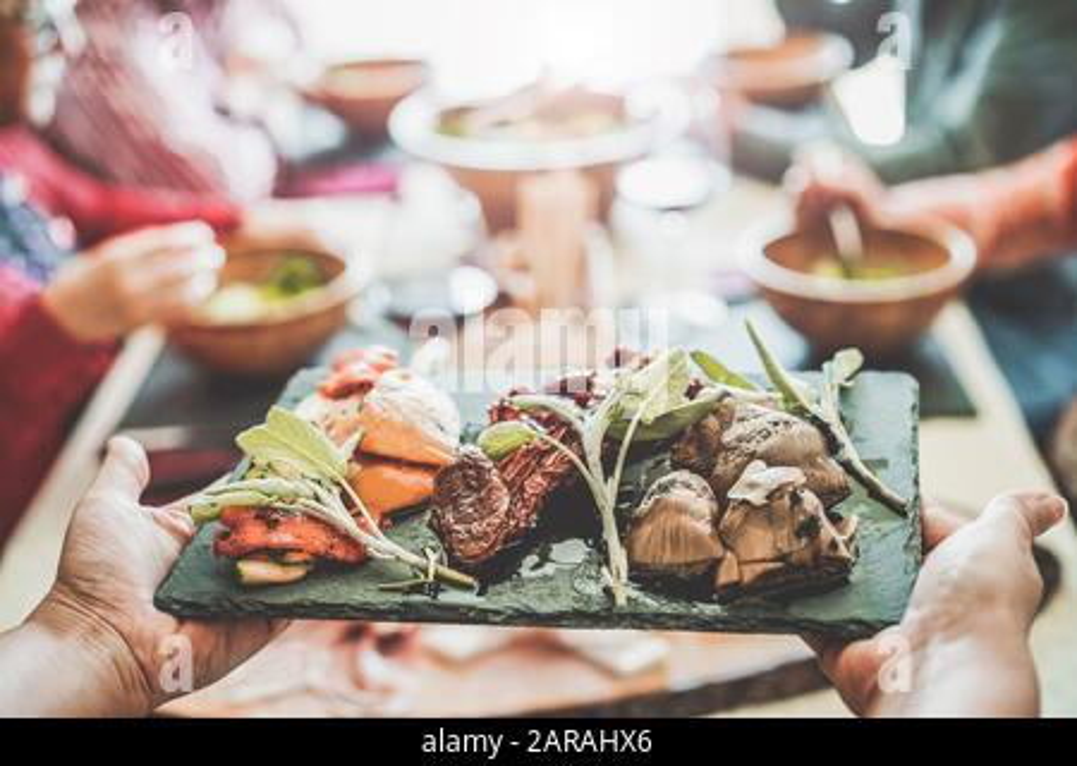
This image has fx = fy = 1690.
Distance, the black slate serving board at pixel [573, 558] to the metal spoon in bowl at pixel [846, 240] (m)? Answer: ~0.477 metres
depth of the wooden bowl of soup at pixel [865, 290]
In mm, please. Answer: ~1058 millimetres
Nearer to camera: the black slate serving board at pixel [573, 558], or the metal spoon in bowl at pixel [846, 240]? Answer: The black slate serving board
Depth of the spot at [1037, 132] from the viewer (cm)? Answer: ~146.0 centimetres
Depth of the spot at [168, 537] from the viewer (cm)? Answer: ~83.4 centimetres
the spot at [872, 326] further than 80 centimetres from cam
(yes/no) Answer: Yes
